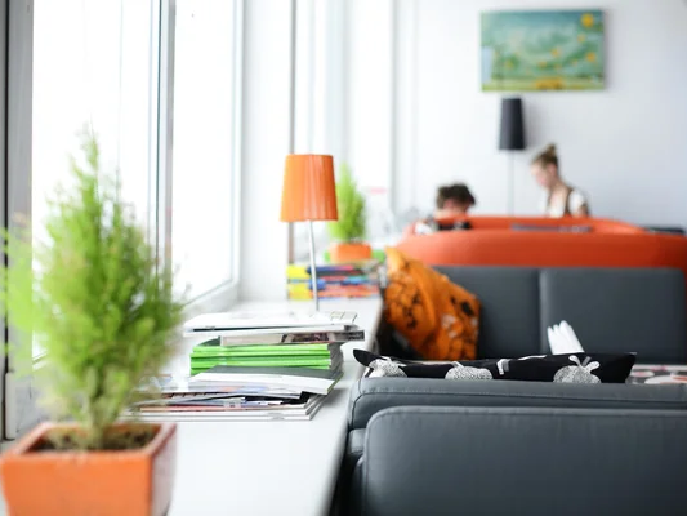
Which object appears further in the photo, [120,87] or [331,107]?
[331,107]

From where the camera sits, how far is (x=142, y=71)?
108 inches

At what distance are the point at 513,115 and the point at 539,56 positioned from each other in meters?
0.60

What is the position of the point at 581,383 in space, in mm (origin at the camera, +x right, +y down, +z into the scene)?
(425, 224, 1714)

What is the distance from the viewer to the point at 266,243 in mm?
4051

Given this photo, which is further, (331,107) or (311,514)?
(331,107)

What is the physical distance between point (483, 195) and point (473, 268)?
4385 millimetres

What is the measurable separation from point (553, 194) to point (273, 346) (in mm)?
5763

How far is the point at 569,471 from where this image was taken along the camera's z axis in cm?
151

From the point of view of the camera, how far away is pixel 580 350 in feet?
9.39

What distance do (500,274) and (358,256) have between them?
0.80 m

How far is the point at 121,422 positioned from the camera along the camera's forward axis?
3.79ft

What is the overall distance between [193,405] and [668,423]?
0.97 meters

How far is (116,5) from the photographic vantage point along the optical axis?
252 centimetres

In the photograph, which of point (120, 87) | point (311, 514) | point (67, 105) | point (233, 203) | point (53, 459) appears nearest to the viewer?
point (53, 459)

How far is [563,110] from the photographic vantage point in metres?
8.29

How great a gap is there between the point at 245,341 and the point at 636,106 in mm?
6750

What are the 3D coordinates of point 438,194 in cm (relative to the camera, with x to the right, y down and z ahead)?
(71, -48, 719)

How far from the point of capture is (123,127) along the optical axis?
2.61 meters

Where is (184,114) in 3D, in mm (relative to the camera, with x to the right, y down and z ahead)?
(-535, -485, 3265)

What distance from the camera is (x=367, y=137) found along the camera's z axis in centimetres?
840

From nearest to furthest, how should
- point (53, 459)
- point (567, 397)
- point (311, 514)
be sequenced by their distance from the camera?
point (53, 459) → point (311, 514) → point (567, 397)

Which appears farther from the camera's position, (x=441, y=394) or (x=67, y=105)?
(x=67, y=105)
